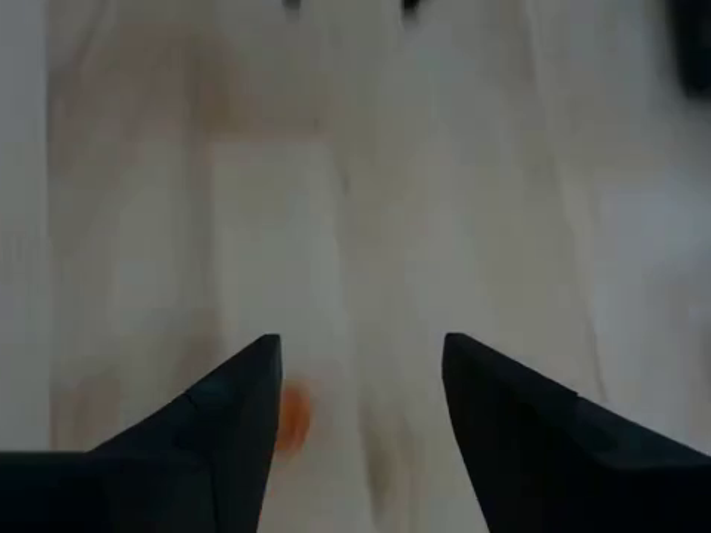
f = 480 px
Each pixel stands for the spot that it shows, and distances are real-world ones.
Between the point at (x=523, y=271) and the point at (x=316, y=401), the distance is 3.5 inches.
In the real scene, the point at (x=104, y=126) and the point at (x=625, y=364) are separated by 8.0 inches, point to point.
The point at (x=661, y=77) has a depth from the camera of 8.8 inches.
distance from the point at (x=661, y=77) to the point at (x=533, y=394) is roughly 8.2 inches
